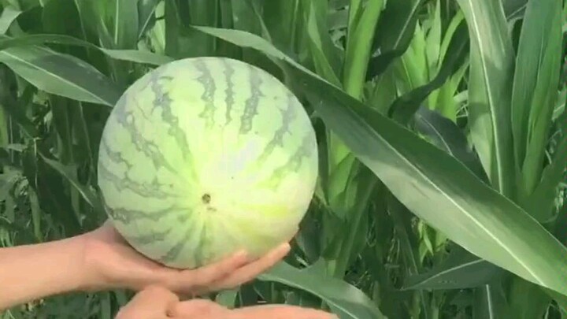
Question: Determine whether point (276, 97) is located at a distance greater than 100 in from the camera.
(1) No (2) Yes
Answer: (1)

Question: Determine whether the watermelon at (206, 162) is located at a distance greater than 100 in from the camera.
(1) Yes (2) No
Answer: (2)

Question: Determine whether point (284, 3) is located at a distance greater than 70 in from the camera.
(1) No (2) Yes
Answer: (1)

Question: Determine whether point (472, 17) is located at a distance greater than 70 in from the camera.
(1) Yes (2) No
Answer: (2)

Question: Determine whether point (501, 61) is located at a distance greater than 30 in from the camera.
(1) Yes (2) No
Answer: (1)

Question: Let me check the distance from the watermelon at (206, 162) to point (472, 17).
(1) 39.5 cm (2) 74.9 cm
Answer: (1)

